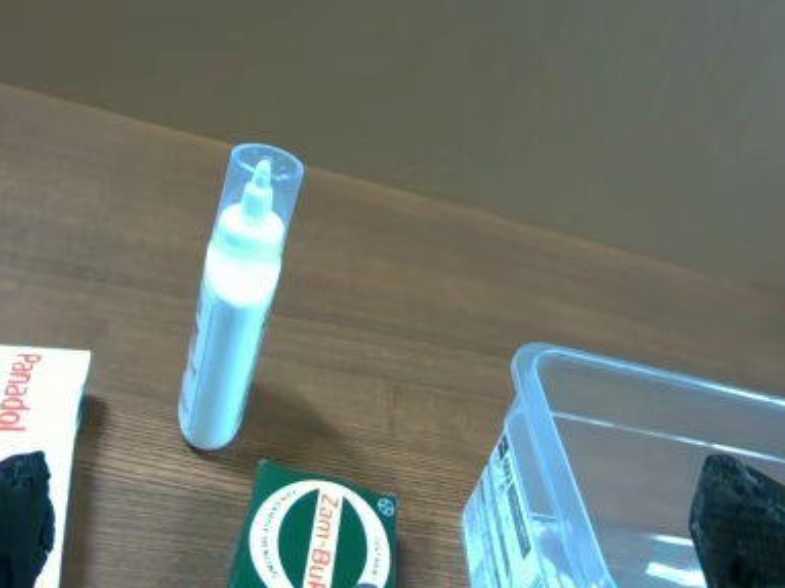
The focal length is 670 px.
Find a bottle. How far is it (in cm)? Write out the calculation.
Position in the image: (263, 179)
Opposite edges: (201, 289), (269, 306)
Size in pixels = sqrt((269 - 201)^2 + (306 - 289)^2) = 70 px
True size ≈ 2.8 cm
Distance = focal length * true size / size in pixels = 670 * 2.8 / 70 = 26.8 cm
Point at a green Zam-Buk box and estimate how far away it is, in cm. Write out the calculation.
Position in the image: (318, 539)
Opposite edges: (241, 539), (393, 580)
Size in pixels = sqrt((393 - 241)^2 + (580 - 539)^2) = 157 px
True size ≈ 5.9 cm
Distance = focal length * true size / size in pixels = 670 * 5.9 / 157 = 25.2 cm
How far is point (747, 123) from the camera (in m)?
0.609
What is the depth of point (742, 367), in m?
0.541
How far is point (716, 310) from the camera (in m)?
0.621
